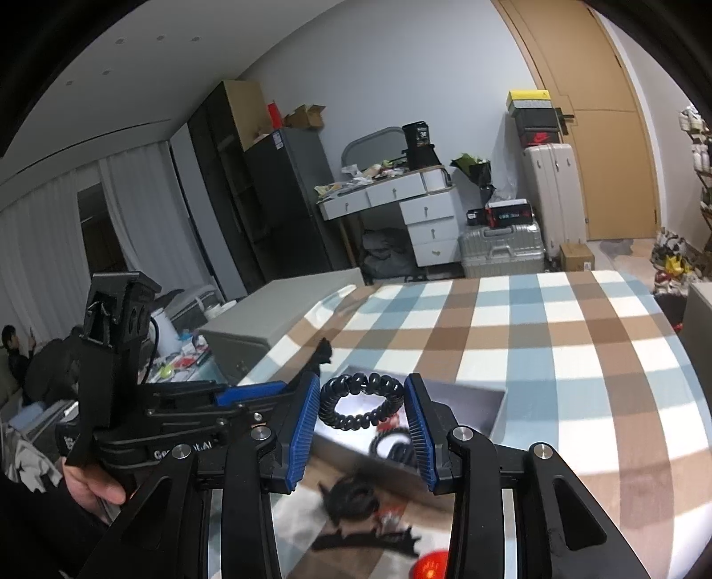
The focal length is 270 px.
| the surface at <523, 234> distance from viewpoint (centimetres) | 119 |
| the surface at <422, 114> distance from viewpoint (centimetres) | 165 |
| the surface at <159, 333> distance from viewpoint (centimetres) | 100 |
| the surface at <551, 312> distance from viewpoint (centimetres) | 36 |
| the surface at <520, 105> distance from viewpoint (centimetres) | 105 |
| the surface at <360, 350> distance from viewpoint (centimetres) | 46 |
